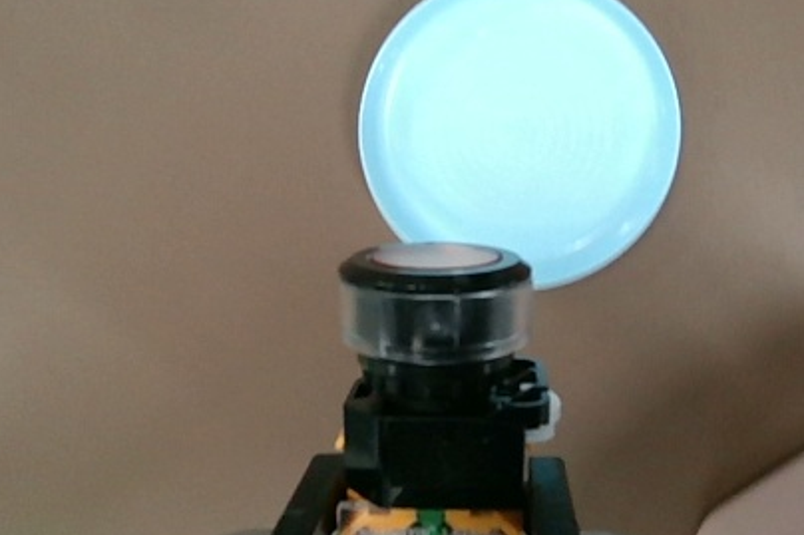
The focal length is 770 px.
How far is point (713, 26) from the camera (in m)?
0.443
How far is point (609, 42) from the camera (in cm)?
43.9
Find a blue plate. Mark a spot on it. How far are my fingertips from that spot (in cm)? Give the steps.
Where the fingertips would meet: pixel (435, 526), depth ≈ 16.4 cm
Blue plate: pixel (520, 118), depth ≈ 45.6 cm
Forward = object depth − fingertip depth = 45.6 − 16.4 = 29.2 cm
Right of the fingertips ≈ 3.2 cm
Down from the fingertips ≈ -13.1 cm
Straight-line distance = √(forward² + right² + down²) = √(29.2² + 3.2² + (-13.1)²) = 32.2 cm
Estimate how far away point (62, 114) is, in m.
0.465
